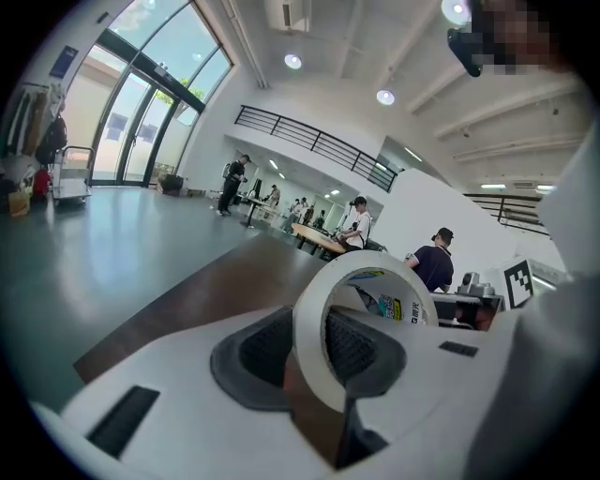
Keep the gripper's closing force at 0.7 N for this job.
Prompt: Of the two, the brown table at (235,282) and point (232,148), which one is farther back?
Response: point (232,148)

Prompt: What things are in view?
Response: Tape roll, gripper, tables, people, cart, clothes rack, railing, lights

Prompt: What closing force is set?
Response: 0.7 N

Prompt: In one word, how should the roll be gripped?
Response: Gently

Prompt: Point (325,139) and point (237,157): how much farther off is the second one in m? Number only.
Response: 1.32

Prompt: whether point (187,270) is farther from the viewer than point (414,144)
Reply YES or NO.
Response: NO

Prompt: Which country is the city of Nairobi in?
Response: Nairobi is in Kenya.

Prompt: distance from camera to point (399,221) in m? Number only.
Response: 3.52

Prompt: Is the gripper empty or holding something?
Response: The gripper is holding a round, pale roll.

